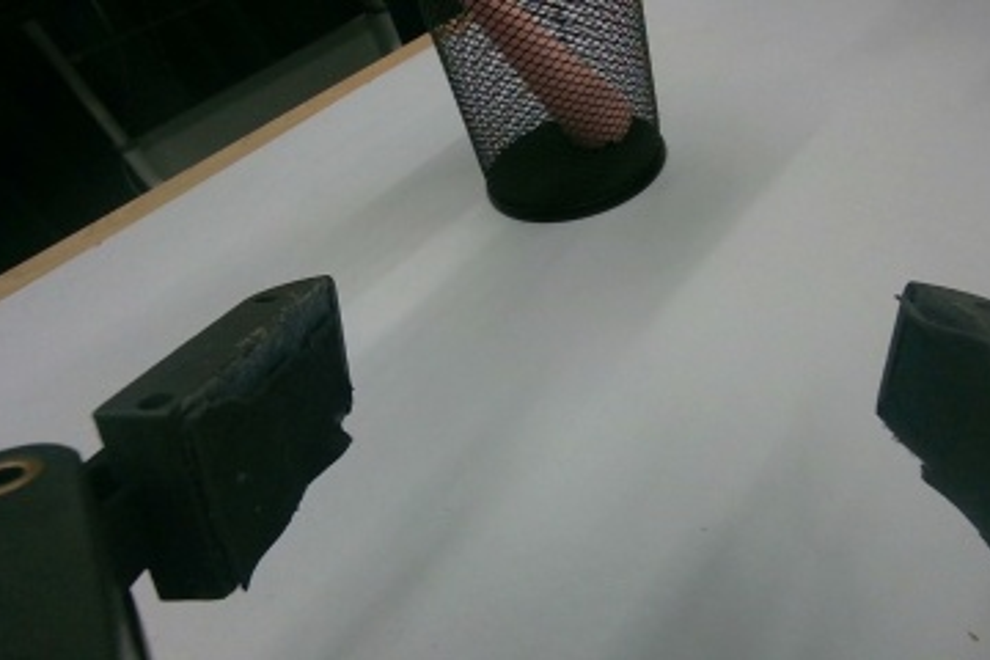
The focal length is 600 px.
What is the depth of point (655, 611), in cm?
13.2
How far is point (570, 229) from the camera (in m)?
0.24
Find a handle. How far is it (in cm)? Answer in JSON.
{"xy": [562, 70], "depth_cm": 21.2}
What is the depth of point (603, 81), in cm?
21.8
